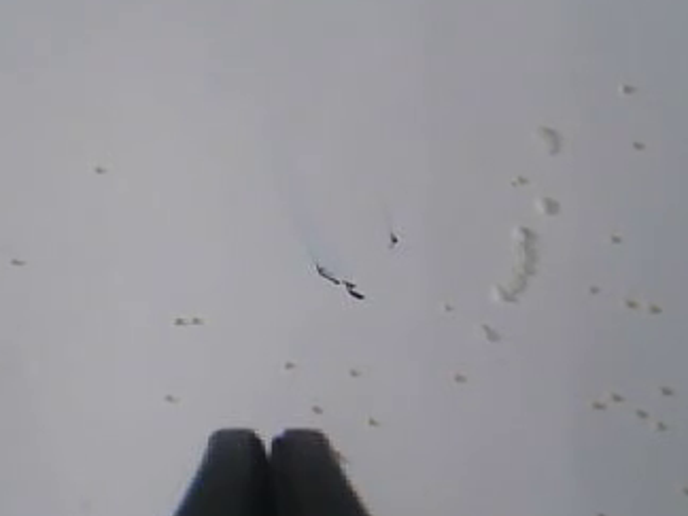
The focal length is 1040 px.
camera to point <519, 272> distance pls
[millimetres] About 253 millimetres.
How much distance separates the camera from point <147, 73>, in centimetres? About 26.5 centimetres.
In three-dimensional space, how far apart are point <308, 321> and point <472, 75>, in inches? About 2.8 inches.
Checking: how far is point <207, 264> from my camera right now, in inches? About 10.3 inches.
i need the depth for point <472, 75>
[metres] About 0.255 metres.
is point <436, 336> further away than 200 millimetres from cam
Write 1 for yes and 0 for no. 1
